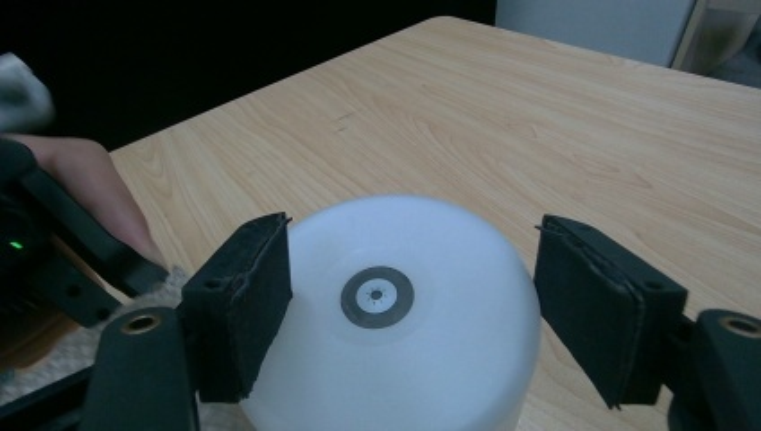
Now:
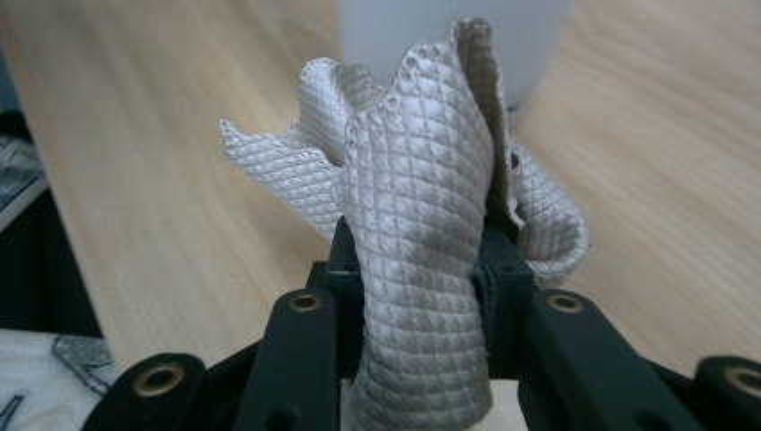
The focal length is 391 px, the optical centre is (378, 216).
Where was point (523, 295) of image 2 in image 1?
on the gripper
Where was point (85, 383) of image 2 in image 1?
out of view
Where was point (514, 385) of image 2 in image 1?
out of view
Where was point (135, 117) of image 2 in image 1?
out of view
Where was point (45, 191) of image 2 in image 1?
out of view
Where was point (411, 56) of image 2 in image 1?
moved
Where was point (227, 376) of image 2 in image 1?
on the gripper
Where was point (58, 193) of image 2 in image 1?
out of view
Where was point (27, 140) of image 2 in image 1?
out of view
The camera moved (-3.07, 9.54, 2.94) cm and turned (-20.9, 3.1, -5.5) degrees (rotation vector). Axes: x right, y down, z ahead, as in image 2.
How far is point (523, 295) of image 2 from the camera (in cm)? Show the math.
Match in image 1: it moves with the camera, so can't triangulate
Depth: about 7.5 cm
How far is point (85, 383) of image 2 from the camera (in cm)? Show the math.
Match in image 1: out of view, so can't triangulate
Depth: about 15.3 cm
